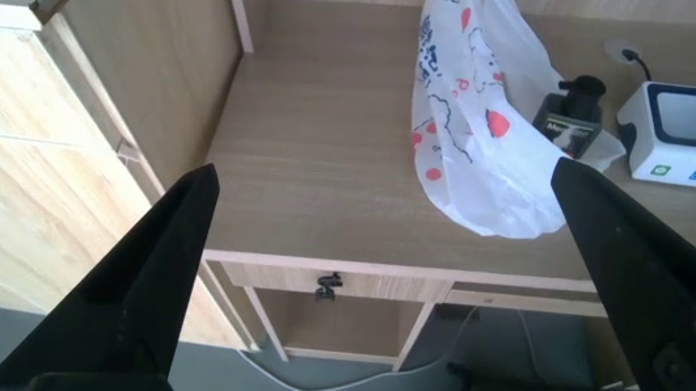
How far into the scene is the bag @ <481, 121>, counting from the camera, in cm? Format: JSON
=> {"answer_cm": 41.6}
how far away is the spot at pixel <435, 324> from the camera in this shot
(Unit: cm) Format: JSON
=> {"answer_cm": 107.3}
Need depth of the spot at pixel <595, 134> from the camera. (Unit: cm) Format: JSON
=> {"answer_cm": 44.2}
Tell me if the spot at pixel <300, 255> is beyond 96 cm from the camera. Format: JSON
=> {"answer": false}
